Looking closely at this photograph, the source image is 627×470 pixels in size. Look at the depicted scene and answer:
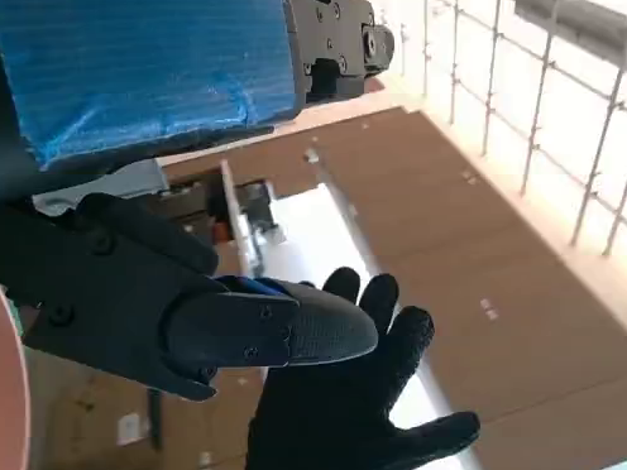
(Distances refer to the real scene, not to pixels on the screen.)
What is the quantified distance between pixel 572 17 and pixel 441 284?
1.802 m

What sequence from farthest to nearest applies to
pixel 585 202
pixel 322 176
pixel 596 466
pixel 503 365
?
pixel 322 176 > pixel 585 202 > pixel 503 365 > pixel 596 466

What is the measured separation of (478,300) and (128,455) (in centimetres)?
184.5

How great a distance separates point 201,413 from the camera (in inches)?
91.13

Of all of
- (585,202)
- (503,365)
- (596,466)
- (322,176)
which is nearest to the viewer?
(596,466)

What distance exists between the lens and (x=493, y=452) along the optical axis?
6.927 feet

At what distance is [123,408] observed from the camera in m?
2.175

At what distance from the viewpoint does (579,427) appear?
7.018ft

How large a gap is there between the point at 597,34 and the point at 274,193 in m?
2.213

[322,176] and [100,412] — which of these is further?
[322,176]

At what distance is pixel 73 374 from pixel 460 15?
3.704m

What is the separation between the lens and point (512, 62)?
351.4 cm

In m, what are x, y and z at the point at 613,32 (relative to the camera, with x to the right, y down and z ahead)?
(1.656, -1.120, 2.693)

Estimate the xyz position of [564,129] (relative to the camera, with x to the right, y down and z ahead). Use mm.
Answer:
(1636, -689, 3213)

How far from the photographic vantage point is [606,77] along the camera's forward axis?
9.268 feet

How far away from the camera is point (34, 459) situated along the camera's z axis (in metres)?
1.990

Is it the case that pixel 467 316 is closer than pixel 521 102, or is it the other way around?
pixel 467 316

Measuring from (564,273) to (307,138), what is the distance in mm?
2176

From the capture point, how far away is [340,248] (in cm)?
308.7

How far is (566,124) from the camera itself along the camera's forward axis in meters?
3.193

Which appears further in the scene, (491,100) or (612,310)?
(491,100)

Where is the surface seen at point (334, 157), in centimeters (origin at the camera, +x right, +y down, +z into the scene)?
(15.7, -59.2, 375.8)

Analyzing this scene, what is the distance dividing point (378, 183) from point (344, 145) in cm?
56.2
